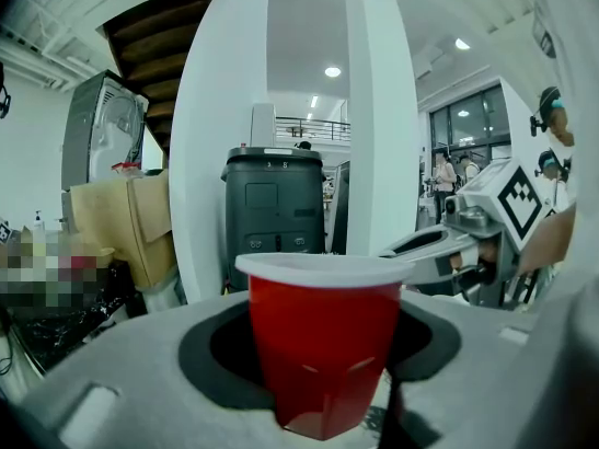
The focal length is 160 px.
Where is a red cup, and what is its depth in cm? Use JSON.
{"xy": [320, 340], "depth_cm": 6.3}
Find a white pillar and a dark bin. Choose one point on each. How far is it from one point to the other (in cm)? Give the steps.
White pillar: pixel (230, 128), depth ≈ 112.0 cm
Dark bin: pixel (275, 213), depth ≈ 81.7 cm
Gap across the image ≈ 81.7 cm
Depth gap = 112.0 − 81.7 = 30.3 cm
Total distance = √(gap across the image² + depth gap²) = √(81.7² + 30.3²) = 87.1 cm
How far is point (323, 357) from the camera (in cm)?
6.2
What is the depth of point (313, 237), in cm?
90.6
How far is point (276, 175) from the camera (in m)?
0.80
